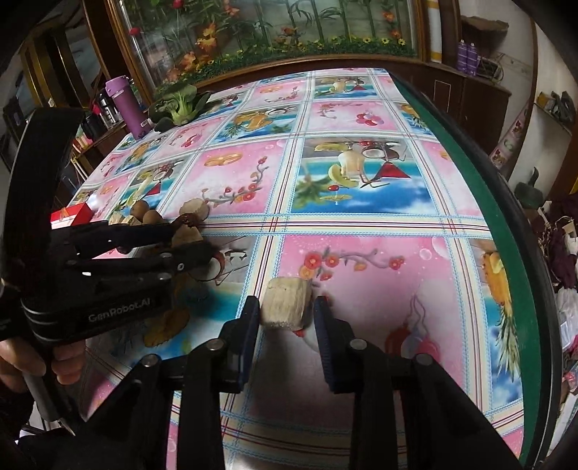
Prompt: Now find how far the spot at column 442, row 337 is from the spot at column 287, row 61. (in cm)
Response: 129.4 centimeters

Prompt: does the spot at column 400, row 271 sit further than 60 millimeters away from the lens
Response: yes

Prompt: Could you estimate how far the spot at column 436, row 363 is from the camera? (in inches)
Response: 2.4 inches

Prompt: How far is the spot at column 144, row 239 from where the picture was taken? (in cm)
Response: 15.7 centimeters

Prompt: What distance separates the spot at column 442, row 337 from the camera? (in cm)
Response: 9.5 centimeters

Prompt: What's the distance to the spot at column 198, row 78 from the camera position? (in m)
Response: 1.002 meters

